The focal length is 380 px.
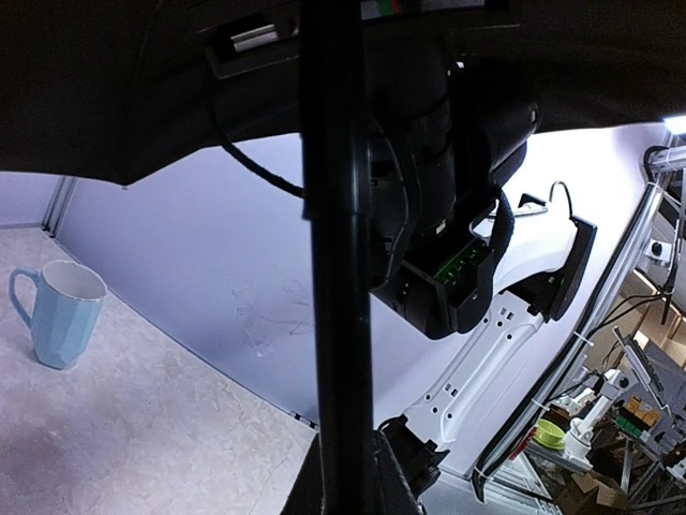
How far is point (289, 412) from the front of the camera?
0.637 meters

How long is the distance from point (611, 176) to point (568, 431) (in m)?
0.909

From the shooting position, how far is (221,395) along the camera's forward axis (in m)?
0.516

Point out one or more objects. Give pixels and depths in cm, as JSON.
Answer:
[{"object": "shaft", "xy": [338, 269], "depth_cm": 5.2}]

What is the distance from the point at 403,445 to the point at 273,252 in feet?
1.232

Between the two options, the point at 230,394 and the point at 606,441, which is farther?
the point at 606,441

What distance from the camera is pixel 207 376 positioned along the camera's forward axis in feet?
1.772

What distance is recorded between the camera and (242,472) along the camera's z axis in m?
0.393

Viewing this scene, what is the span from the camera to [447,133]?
0.149 meters

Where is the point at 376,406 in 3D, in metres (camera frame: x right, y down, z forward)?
(0.060, 0.272, 0.662)

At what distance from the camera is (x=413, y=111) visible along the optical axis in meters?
0.134

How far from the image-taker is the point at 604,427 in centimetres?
326.3

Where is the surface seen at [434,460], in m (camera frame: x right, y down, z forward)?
(0.104, 0.233, 0.386)

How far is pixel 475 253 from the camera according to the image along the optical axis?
19.1 centimetres

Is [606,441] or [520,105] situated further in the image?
[606,441]

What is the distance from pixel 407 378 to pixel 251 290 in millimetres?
318

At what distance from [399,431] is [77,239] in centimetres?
70.7

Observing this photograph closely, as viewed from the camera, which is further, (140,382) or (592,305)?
(592,305)
